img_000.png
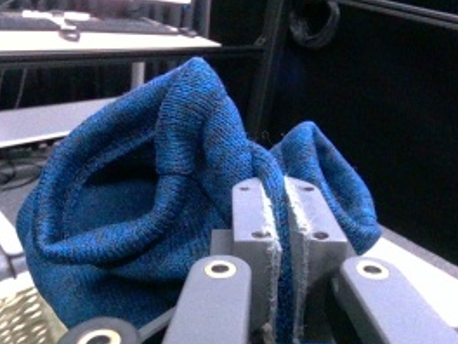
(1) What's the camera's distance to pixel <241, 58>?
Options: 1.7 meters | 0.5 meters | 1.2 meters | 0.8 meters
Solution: 1.7 meters
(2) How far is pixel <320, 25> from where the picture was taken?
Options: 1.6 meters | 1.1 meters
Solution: 1.6 meters
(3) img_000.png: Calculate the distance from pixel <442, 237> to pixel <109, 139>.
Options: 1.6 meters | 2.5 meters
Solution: 1.6 meters
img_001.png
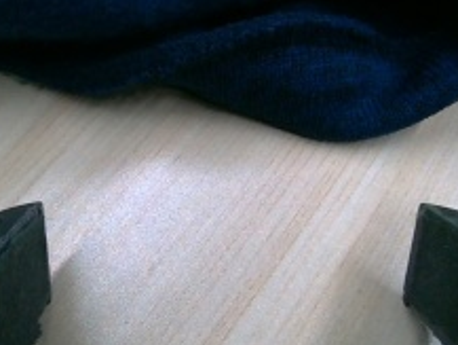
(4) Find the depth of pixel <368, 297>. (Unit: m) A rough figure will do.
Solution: 0.1 meters
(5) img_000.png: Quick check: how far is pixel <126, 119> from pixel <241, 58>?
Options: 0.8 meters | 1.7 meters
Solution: 1.7 meters
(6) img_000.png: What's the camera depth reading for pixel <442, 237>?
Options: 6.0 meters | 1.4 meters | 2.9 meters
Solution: 1.4 meters
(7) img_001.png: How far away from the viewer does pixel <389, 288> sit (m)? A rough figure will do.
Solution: 0.1 meters
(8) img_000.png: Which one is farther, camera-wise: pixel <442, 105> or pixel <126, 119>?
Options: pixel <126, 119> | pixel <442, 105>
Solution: pixel <442, 105>
